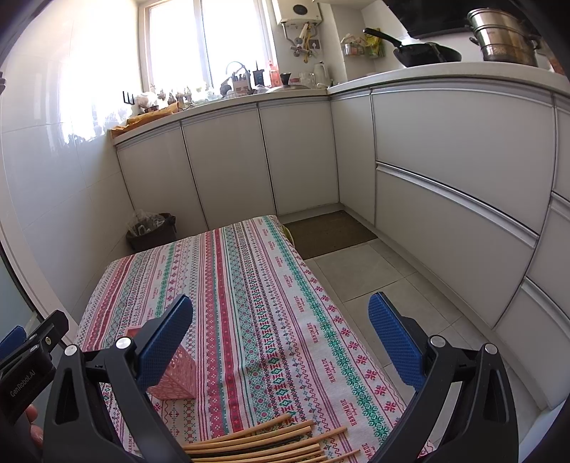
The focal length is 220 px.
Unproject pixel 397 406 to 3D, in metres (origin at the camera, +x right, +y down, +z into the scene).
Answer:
(0.145, 0.212, 0.181)

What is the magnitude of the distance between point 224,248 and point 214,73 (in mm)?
1557

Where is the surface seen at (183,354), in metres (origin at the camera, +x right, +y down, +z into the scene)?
(-0.141, 0.172, 0.260)

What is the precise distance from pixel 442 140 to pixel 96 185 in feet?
4.28

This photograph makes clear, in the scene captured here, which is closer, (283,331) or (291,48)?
(283,331)

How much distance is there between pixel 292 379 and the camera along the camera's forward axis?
0.25m

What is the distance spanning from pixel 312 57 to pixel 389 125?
1.17 m

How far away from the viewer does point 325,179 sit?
1.24m

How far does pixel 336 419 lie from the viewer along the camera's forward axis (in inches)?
7.44

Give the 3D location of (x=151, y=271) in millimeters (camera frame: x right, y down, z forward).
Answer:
(-357, 100, 524)

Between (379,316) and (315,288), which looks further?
(315,288)

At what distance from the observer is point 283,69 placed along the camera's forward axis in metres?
1.32

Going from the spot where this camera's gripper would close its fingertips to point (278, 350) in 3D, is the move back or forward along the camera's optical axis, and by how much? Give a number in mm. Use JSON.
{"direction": "forward", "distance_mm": 163}

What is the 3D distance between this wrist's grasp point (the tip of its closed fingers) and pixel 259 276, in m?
0.34

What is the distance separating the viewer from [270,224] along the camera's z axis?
66.3 centimetres

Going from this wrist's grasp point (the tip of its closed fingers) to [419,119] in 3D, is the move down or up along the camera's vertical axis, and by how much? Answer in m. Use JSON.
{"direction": "up", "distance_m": 0.408}

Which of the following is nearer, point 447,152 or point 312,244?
point 447,152

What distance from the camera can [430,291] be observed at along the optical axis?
0.69 meters

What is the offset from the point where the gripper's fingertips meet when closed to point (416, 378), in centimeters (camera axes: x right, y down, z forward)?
(4.8, 1.5, -7.4)

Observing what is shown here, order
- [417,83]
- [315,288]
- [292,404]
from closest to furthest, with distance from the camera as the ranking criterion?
[292,404], [315,288], [417,83]

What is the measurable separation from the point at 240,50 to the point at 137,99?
888mm

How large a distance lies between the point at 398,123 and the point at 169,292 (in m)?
0.88

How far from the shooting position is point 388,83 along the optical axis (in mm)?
579

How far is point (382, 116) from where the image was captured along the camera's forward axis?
691 millimetres

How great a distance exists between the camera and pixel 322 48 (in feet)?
4.07

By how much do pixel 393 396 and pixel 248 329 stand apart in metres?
0.25

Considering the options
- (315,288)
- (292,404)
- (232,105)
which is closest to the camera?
(292,404)
